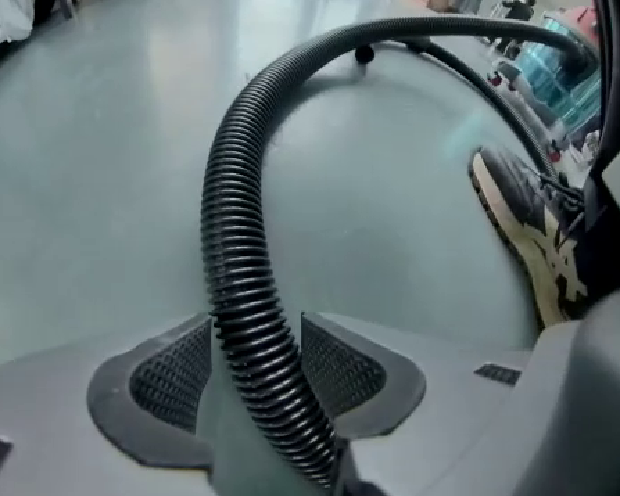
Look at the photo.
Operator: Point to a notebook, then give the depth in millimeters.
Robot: I can't tell, because I don't see any notebook.
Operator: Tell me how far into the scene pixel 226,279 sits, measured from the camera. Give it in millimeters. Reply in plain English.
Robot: The depth is 103 mm.
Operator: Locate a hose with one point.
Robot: 229,207
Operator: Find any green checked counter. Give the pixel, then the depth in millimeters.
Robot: I can't tell, because I don't see any green checked counter.
